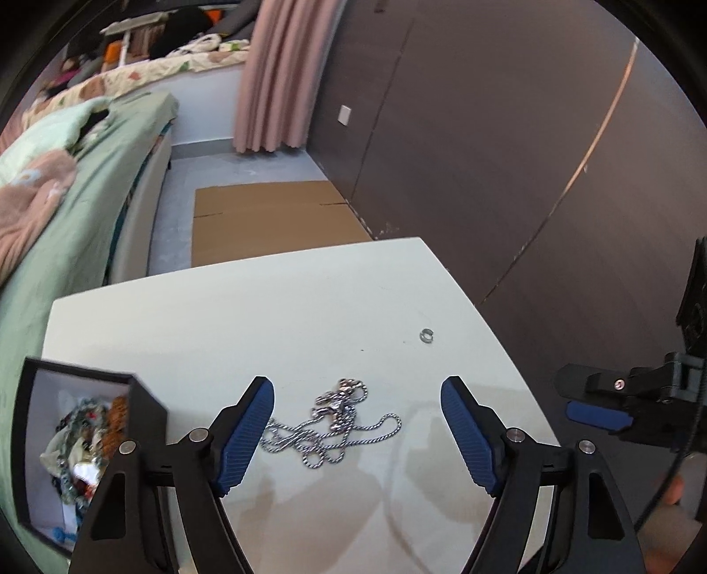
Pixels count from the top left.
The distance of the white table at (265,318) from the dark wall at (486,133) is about 65.9cm.
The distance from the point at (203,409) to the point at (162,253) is 85.5cm.
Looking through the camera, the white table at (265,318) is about 20.9cm away.
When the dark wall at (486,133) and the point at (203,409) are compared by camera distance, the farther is the dark wall at (486,133).
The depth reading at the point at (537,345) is 52.3cm.
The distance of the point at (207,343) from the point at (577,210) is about 62.4cm.
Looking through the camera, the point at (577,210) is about 38.0cm away.
